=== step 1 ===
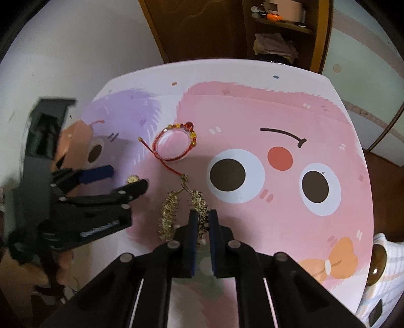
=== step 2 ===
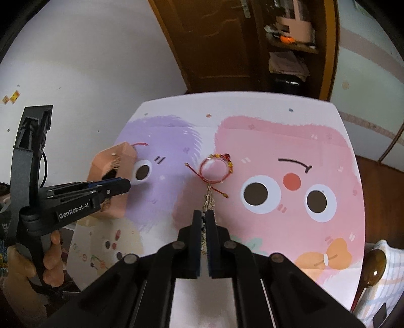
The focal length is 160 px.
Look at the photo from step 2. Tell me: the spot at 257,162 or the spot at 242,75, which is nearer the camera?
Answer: The spot at 257,162.
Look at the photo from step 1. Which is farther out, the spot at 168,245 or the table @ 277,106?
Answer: That would be the table @ 277,106.
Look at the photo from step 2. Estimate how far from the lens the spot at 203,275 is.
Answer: About 20.0 centimetres from the camera.
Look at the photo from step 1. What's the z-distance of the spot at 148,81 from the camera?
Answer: Roughly 31.4 centimetres.
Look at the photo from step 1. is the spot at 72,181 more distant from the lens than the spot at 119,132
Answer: No.
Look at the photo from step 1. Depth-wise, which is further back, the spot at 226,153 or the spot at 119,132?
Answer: Probably the spot at 119,132.
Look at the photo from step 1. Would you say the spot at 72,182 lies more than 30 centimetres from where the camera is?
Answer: No.
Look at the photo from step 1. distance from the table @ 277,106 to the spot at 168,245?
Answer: Estimated: 24.4 centimetres.
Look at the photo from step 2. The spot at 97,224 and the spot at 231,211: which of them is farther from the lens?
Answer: Probably the spot at 97,224.
